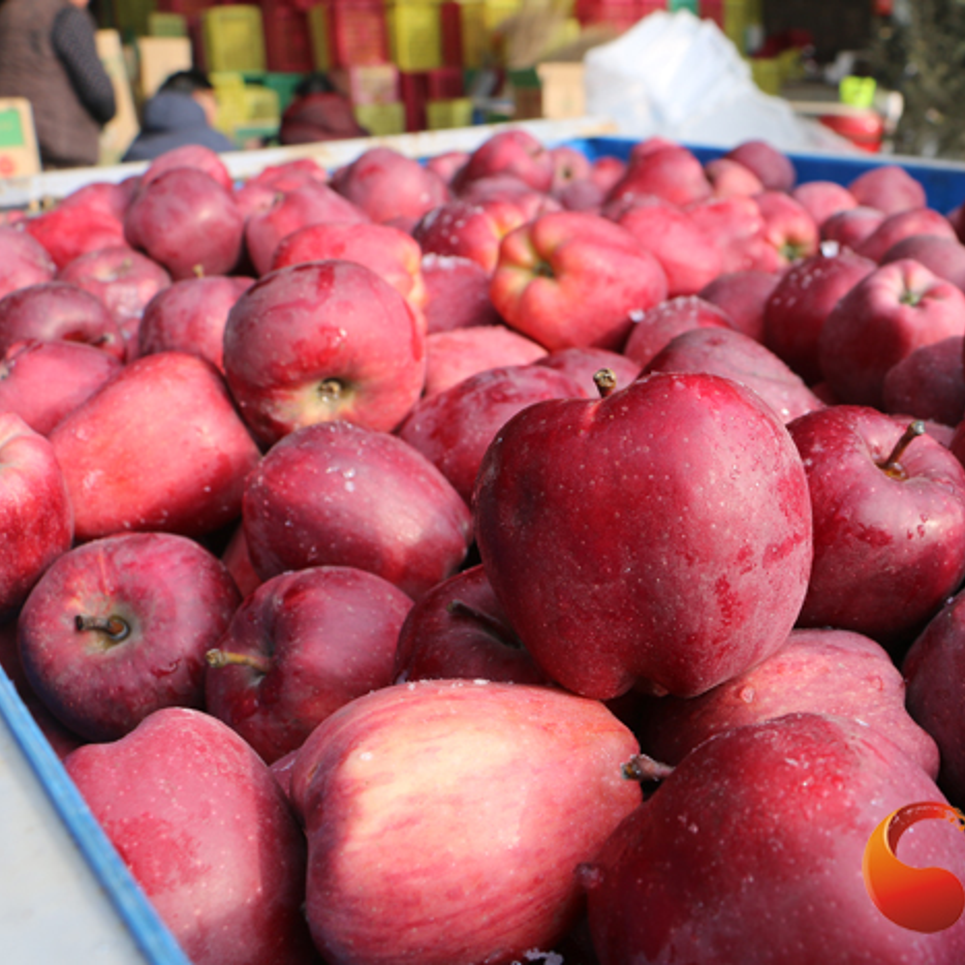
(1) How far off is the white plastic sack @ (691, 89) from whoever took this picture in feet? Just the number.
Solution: 11.3
